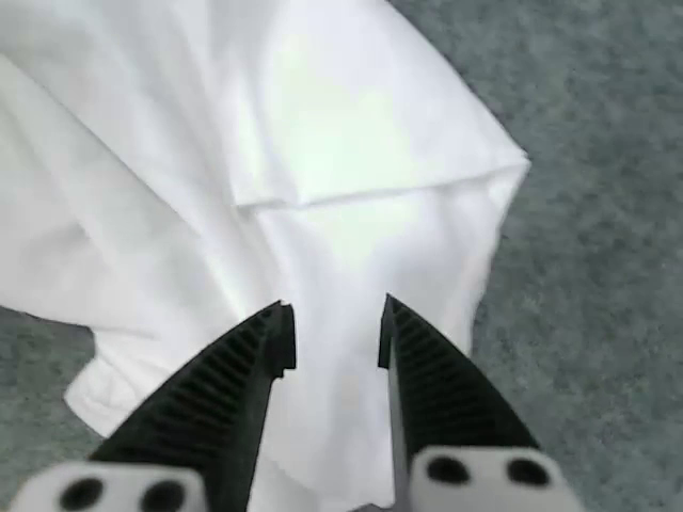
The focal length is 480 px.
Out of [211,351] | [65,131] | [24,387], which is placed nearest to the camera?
[211,351]

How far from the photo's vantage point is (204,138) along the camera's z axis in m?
0.190

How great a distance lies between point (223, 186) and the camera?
0.194 m

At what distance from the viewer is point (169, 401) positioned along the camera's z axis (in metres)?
0.093

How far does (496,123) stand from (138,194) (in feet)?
0.476

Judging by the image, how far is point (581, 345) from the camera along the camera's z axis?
0.231m

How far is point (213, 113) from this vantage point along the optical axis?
18.8 cm

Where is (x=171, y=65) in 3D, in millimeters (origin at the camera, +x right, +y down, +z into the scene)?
(-61, -69, 183)

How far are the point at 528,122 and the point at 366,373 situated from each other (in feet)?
0.417

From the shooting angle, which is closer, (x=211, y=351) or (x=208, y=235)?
(x=211, y=351)

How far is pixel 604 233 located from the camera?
21.5cm

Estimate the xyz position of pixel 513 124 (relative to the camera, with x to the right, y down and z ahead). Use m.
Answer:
(0.073, -0.051, 0.197)

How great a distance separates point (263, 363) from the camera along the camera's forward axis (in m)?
0.112

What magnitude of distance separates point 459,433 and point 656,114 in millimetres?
184

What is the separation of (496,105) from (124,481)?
0.181m

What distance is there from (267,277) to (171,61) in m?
0.091

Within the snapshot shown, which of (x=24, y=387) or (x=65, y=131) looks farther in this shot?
(x=24, y=387)

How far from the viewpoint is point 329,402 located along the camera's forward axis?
0.220 m

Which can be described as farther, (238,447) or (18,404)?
(18,404)

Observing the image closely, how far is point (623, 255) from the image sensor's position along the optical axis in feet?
0.720

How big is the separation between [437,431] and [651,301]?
0.194m

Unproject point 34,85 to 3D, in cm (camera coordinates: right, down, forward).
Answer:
(-11.0, -6.0, 17.9)

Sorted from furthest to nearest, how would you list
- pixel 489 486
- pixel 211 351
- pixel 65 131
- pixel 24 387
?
pixel 24 387 → pixel 65 131 → pixel 211 351 → pixel 489 486
